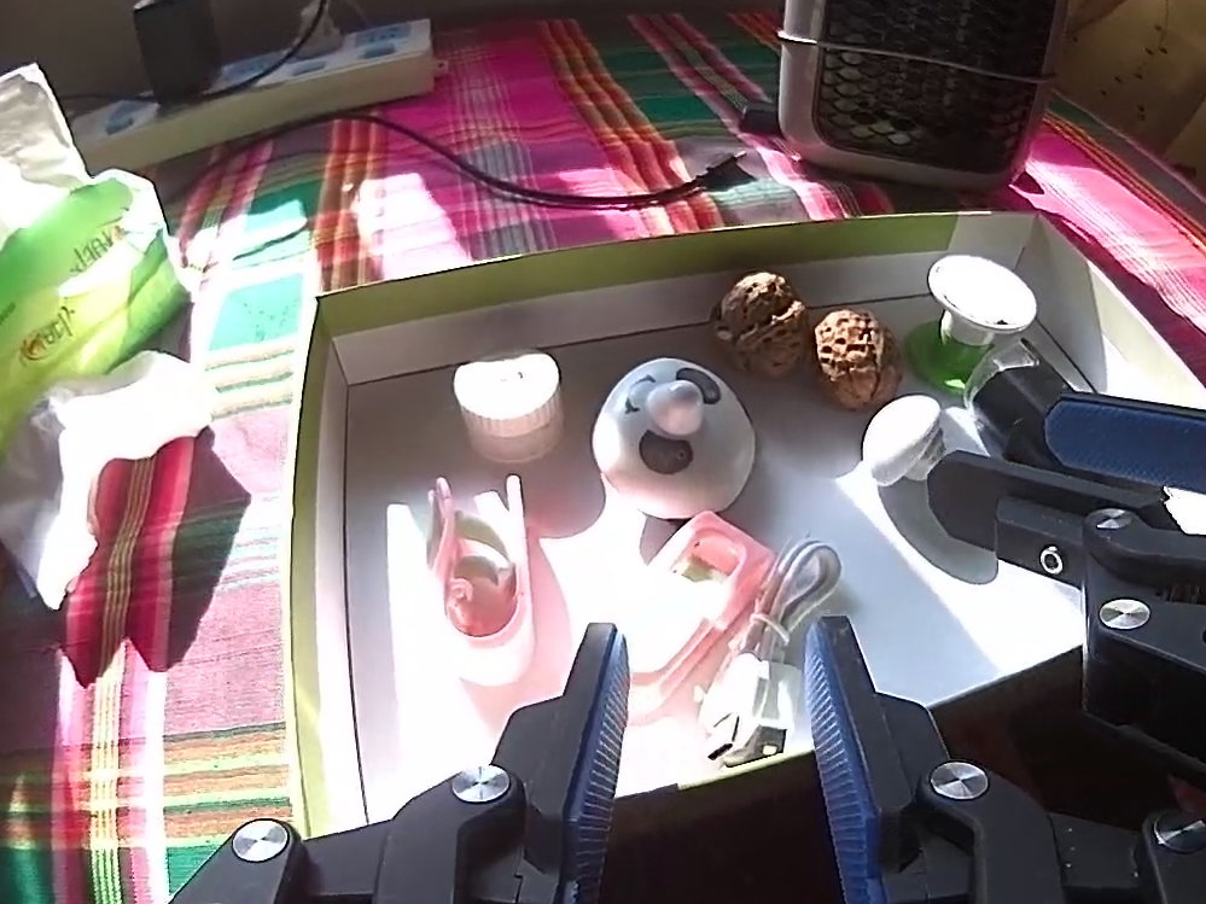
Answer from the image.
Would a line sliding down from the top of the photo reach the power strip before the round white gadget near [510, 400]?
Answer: yes
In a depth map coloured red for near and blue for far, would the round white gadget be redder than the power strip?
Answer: yes
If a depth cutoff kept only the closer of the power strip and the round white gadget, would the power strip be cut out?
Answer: yes
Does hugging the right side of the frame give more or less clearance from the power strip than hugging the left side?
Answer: more
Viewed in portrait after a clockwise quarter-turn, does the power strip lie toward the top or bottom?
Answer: top
